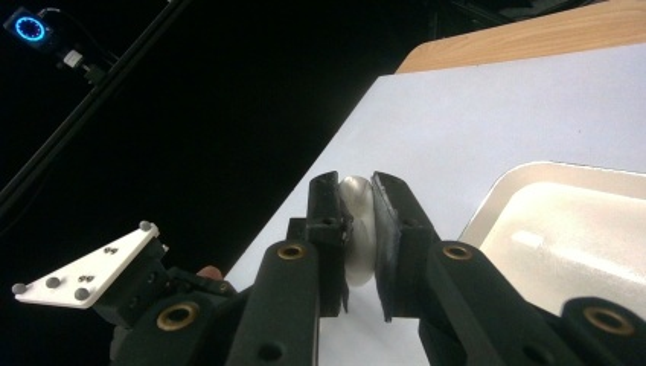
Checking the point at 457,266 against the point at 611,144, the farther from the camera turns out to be the point at 611,144.
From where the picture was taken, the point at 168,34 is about 92.5 centimetres away.
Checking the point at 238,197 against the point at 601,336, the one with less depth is the point at 601,336.
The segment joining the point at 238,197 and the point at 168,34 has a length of 52.5 centimetres.
